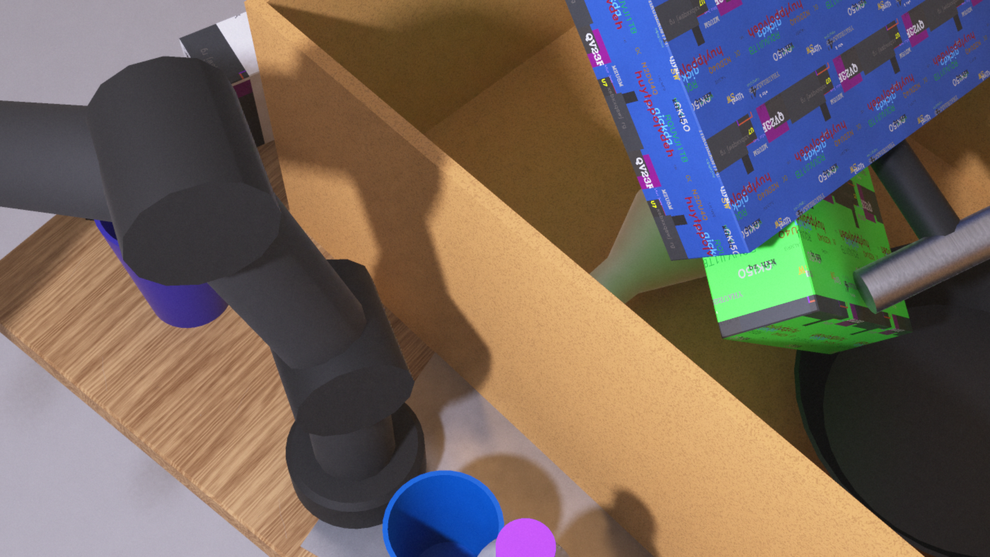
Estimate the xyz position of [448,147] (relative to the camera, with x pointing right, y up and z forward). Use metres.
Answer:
(-0.035, 0.100, 1.000)

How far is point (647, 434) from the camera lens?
71.7 cm

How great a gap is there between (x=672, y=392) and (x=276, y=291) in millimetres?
205

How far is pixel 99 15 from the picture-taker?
2.269 meters

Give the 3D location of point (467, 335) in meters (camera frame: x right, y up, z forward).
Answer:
(-0.018, -0.036, 0.837)

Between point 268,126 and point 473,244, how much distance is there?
12.26 inches

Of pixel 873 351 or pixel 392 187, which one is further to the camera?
pixel 873 351

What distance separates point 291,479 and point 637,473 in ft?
0.724

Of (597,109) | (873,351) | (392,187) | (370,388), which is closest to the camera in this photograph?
(370,388)

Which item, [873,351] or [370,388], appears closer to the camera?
[370,388]

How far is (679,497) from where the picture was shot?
28.99 inches

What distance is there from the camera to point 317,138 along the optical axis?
82.8 centimetres

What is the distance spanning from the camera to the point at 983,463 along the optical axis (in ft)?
2.791

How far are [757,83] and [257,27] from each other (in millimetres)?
305

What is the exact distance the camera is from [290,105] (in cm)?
82.9

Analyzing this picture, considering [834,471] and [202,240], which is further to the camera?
[834,471]

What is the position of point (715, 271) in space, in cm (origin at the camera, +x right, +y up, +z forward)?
(12.0, 0.4, 71.4)

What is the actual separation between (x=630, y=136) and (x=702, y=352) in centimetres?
25.5

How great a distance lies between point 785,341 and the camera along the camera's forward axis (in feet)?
2.518

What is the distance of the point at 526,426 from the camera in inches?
33.66

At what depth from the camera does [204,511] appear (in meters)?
1.765

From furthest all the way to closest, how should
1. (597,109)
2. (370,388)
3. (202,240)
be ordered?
(597,109) > (370,388) > (202,240)

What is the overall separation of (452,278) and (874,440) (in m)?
0.301
